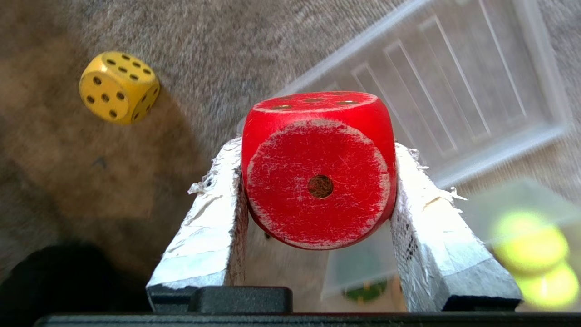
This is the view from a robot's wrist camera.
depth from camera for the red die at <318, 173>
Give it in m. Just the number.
0.094
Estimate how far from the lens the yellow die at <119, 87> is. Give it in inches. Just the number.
10.0
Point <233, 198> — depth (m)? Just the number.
0.096
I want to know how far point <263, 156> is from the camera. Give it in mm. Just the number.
93
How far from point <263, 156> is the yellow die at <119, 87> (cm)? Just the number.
22.5
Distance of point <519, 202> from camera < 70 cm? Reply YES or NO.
YES
